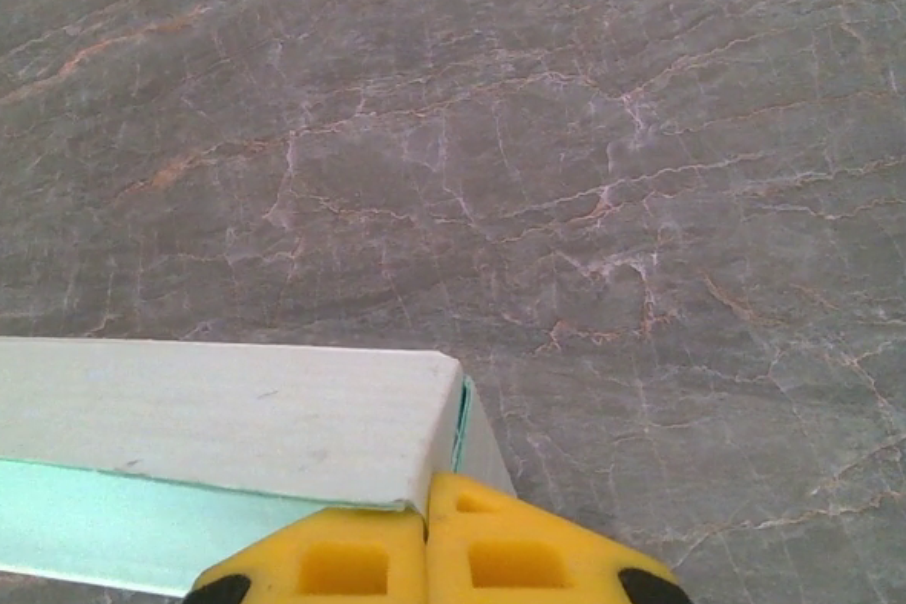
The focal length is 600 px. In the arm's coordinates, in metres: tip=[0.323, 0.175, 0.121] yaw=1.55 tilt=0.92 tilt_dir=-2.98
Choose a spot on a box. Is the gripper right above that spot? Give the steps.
Box: pixel (117, 463)
Where the gripper would land: (509, 533)
Error right in the image ≈ -0.043 m
Error up in the image ≈ 0.005 m
Image right, in the arm's axes = (cos(yaw), sin(yaw)) = (cos(1.55), sin(1.55)) = (0.021, 1.000)
Image up, in the arm's axes = (-sin(yaw), cos(yaw)) = (-1.000, 0.021)
Move = error right * image right + error up * image up = -0.043 * (0.021, 1.000) + 0.005 * (-1.000, 0.021) = (-0.006, -0.043) m
Goal = tip + move = (0.323, 0.175) + (-0.006, -0.043) = (0.317, 0.132) m
Distance to move = sqrt((-0.006)^2 + (-0.043)^2) = 0.043 m
Lined up (within 0.02 m)? 0.043 >= 0.02, so no
